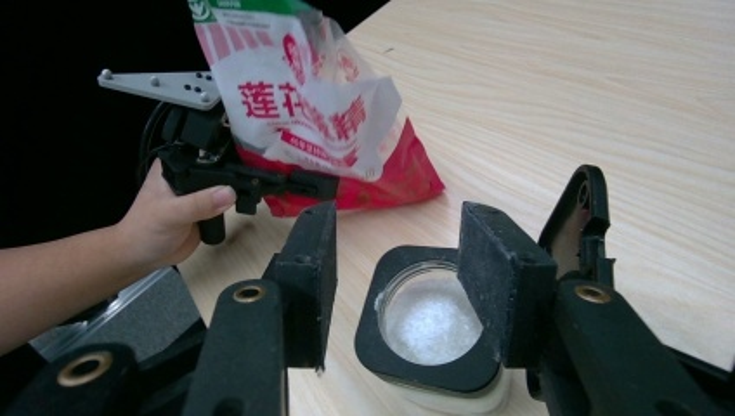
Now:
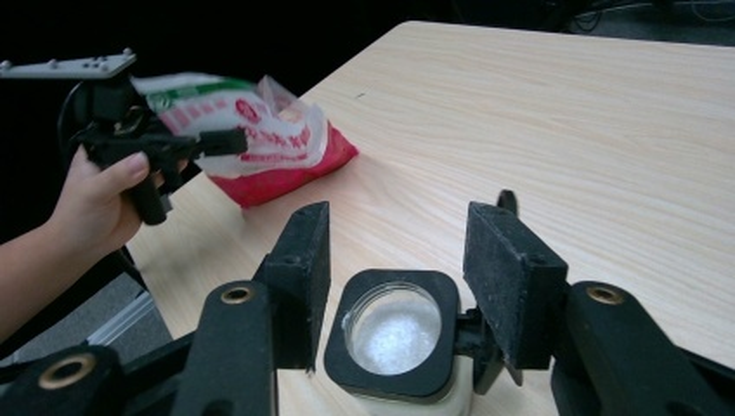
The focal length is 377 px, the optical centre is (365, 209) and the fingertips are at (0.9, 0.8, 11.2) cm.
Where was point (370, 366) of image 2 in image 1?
[404, 351]
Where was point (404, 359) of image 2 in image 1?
[442, 345]
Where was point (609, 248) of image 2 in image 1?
[673, 229]
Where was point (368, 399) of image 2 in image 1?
[403, 387]
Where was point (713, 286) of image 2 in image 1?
out of view
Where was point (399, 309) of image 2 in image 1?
[436, 289]
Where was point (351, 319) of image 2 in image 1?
[384, 300]
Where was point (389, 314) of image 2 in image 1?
[425, 294]
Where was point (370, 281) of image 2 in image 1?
[405, 258]
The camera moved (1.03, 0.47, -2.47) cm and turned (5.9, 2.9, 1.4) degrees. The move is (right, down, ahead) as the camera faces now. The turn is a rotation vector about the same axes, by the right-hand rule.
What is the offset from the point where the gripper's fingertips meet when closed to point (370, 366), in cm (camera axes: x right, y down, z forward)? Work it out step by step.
Match in image 1: (404, 351)
Lens distortion: small
Without the rotation = (404, 351) rotated by (-5.9, -2.9, -1.4) degrees = (390, 396)
Shift in y = 396 - 366 = 30 px
Pixels from centre = 396 - 209 = 187 px
Depth = (focal length * move down - pixels from centre * move ahead) / shift = (377 * 0.47 - 187 * (-2.47)) / 30 = (177.19 - (-461.89)) / 30 = 639.08 / 30 = 21.3 cm
Right of the camera = (x - centre x) * depth / focal length = (370 - 365) * 21.3 / 377 = 0.3 cm
Down from the camera = (y - centre y) * depth / focal length = (366 - 209) * 21.3 / 377 = 8.9 cm
Offset = (right, down, depth) - fingertips = (0.3, 8.9, 21.3) - (0.9, 0.8, 11.2) = (-0.6, 8.1, 10.1) cm
If I closed now, would that point be between the fingertips? no
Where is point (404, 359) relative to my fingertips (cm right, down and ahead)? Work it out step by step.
Match in image 1: (442, 345)
Lens distortion: small
Without the rotation = (442, 345) rotated by (-5.9, -2.9, -1.4) degrees = (429, 387)
Shift in y = 387 - 359 = 28 px
Pixels from centre = 387 - 209 = 178 px
Depth = (focal length * move down - pixels from centre * move ahead) / shift = (377 * 0.47 - 178 * (-2.47)) / 28 = (177.19 - (-439.66)) / 28 = 616.85 / 28 = 22.0 cm
Right of the camera = (x - centre x) * depth / focal length = (404 - 365) * 22.0 / 377 = 2.3 cm
Down from the camera = (y - centre y) * depth / focal length = (359 - 209) * 22.0 / 377 = 8.8 cm
Offset = (right, down, depth) - fingertips = (2.3, 8.8, 22.0) - (0.9, 0.8, 11.2) = (1.4, 8.0, 10.8) cm
If I closed now, would that point be between the fingertips? no
